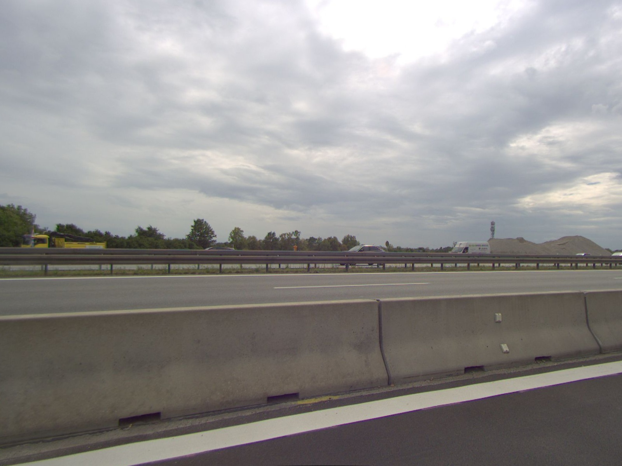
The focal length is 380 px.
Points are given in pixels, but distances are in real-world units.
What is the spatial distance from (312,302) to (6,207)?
91263 mm

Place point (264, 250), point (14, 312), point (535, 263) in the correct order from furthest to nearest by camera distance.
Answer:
point (535, 263)
point (264, 250)
point (14, 312)

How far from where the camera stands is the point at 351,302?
8.78 m

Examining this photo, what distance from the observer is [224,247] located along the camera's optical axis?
18.6 meters

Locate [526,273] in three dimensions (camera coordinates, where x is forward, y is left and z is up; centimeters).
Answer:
(1821, -1049, -188)

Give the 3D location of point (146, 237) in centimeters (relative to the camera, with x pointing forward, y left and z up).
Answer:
(6518, 2746, -75)

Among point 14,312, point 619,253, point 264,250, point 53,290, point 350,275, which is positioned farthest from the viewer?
point 619,253

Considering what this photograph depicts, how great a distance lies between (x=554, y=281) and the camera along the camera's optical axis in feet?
48.3

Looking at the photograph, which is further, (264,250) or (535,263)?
(535,263)

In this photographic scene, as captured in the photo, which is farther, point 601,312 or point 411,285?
point 411,285

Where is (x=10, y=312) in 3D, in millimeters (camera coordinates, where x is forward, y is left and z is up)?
(7084, 5376, -1370)

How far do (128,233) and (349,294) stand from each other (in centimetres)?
5902

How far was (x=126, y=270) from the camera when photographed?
49.1ft

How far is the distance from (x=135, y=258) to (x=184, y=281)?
145 inches

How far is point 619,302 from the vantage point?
19.0 ft

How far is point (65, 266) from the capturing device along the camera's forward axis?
17.1m

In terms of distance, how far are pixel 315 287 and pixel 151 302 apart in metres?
4.58

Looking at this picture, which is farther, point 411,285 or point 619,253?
point 619,253

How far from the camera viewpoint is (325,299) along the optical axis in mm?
9198

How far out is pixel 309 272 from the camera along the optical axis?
52.8ft

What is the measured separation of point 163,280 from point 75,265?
6.12m

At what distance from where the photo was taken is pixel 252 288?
10851 mm

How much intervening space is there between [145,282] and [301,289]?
188 inches
